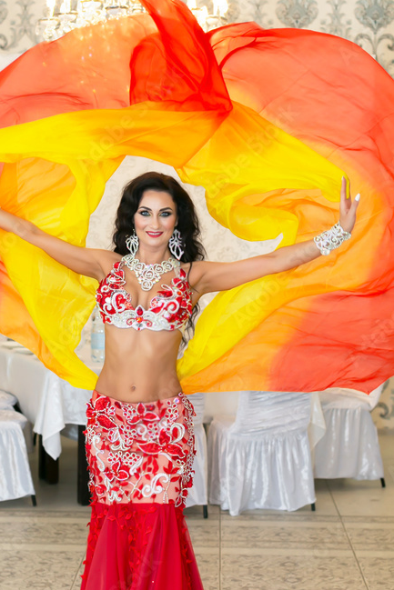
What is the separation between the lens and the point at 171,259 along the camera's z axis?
3251 mm

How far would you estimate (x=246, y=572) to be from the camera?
454 cm

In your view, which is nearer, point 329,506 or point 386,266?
point 386,266

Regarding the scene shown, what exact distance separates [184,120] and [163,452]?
3.59 feet

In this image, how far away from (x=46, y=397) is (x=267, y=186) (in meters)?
2.74

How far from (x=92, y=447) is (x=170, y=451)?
27 cm

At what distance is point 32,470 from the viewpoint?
6425 mm

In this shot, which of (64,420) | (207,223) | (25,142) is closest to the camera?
(25,142)

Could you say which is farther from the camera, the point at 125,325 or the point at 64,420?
the point at 64,420

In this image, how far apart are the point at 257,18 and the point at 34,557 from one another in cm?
468

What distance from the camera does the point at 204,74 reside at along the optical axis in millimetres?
2985

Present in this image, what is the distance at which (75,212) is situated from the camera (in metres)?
3.36

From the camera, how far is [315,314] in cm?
342

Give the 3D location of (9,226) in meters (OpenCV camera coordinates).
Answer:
(-0.63, -0.23, 3.20)

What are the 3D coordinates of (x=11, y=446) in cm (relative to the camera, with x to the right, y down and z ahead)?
(-109, 89, 553)

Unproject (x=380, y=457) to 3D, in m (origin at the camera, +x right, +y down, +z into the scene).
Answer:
(1.21, 1.07, 6.27)

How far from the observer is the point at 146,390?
3.18 meters

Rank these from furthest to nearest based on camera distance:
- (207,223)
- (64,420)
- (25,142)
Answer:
1. (207,223)
2. (64,420)
3. (25,142)

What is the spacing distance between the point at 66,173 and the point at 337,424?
3.41 metres

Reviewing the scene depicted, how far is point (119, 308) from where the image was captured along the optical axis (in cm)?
315

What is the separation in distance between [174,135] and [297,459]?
3.03m

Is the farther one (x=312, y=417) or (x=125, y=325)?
(x=312, y=417)

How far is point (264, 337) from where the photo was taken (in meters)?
3.49
